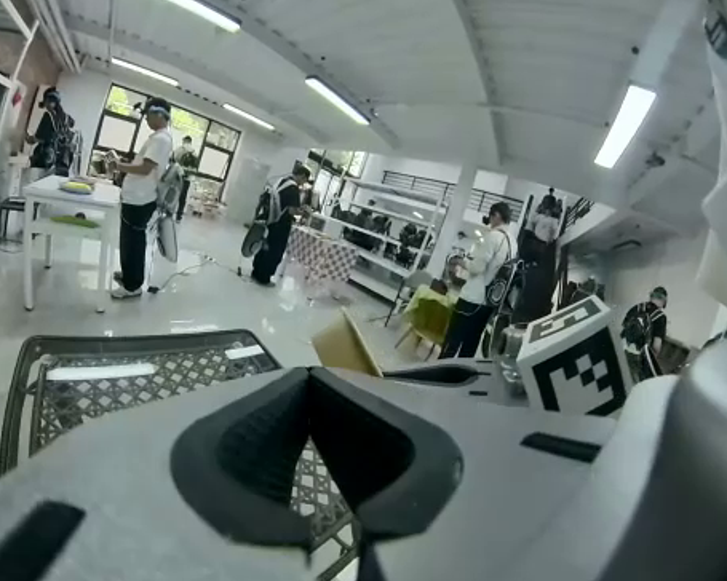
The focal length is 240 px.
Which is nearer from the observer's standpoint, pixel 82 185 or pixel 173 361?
pixel 173 361

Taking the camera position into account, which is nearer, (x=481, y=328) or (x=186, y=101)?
(x=481, y=328)

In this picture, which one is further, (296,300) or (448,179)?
(448,179)

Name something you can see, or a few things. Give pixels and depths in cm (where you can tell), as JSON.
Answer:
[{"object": "container", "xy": [345, 348]}, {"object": "table", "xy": [114, 393], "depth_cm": 30.1}]

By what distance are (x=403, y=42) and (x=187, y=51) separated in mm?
3155

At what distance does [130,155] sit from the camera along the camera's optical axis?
290.4cm

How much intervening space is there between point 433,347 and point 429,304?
0.70 meters

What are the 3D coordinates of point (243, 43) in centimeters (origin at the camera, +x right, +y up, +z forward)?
(-130.1, 301.1, 175.2)

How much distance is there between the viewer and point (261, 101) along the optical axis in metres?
3.25

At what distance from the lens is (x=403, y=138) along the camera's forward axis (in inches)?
150.47

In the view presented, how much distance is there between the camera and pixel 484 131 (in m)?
2.75

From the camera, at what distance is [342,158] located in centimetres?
440.2

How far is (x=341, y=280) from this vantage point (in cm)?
309.7

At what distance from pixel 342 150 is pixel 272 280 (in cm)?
302.0

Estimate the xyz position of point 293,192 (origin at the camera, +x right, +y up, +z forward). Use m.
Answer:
(-0.751, 1.083, 2.422)

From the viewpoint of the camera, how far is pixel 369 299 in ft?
12.24

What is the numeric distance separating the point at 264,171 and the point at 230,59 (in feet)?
7.74

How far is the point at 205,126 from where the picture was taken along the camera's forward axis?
3.52 m
